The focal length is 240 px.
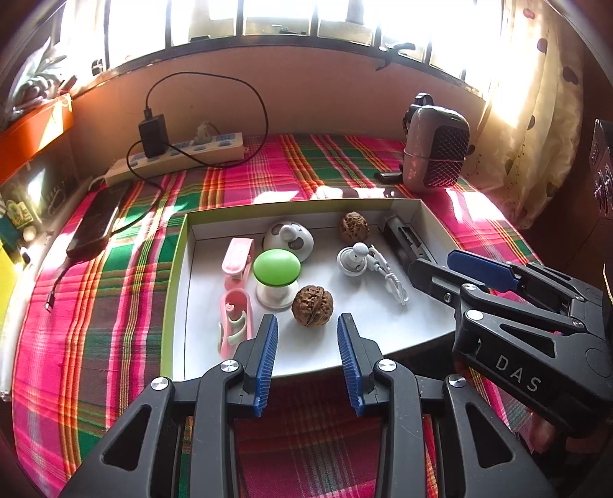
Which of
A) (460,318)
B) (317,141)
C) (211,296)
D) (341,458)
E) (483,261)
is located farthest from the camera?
(317,141)

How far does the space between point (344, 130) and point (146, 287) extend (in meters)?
0.477

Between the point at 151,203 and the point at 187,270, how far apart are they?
15.6 cm

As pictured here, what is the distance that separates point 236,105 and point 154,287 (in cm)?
37.5

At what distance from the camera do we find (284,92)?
1.221 ft

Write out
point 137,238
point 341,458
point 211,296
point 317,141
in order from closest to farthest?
point 341,458, point 211,296, point 137,238, point 317,141

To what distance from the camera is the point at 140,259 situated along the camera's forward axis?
0.634 feet

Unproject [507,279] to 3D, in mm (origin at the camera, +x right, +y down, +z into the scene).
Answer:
(128, 12, 110)

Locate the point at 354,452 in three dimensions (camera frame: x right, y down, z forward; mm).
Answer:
(30, 119, 108)

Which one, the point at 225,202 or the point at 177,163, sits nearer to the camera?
the point at 225,202

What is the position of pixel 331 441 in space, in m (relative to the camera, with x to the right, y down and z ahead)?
(0.016, 0.111, 0.113)

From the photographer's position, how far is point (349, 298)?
0.604ft

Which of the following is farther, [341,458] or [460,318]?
[341,458]

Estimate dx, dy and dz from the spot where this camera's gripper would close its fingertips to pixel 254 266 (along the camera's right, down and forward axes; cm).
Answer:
(-3.5, -3.0, 2.9)

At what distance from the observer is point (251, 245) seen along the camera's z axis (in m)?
0.185

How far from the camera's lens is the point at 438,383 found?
68 millimetres

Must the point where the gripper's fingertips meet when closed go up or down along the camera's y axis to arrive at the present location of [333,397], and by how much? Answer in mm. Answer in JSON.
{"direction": "down", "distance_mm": 53}

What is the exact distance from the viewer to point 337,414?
12.6 centimetres

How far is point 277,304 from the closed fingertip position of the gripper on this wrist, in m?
0.047

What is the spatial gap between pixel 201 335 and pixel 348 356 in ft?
0.373

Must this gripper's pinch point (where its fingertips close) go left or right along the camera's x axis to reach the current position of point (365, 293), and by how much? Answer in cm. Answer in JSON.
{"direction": "right", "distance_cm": 4.9}

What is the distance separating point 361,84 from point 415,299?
0.444 metres

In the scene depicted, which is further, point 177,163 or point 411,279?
point 177,163

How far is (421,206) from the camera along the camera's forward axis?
0.230m

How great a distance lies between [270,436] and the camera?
0.113 meters

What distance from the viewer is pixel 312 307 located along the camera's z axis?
152 mm

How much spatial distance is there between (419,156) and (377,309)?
0.706 feet
